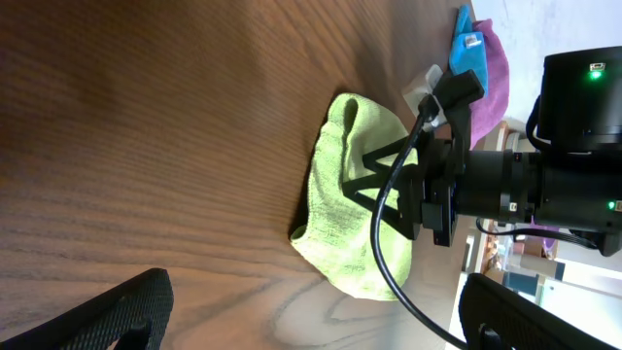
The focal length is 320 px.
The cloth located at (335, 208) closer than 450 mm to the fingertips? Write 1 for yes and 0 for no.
1
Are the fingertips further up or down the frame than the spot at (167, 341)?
up
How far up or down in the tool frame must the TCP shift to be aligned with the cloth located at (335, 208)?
91 mm down
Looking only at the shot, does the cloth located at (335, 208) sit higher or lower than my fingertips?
higher
